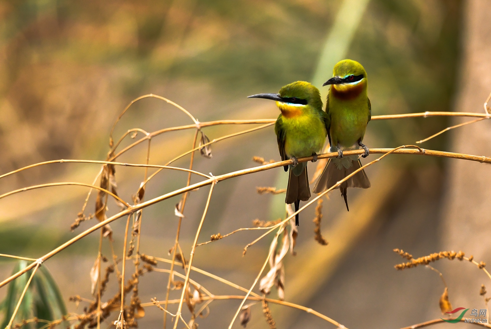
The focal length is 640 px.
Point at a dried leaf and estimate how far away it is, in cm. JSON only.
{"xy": [275, 265], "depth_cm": 74.4}
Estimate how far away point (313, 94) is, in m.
0.837
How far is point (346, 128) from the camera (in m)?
0.868
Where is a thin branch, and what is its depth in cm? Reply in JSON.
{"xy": [255, 299], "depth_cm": 80.3}
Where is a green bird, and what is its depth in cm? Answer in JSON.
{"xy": [346, 125], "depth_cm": 86.4}
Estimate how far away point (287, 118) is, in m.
0.875
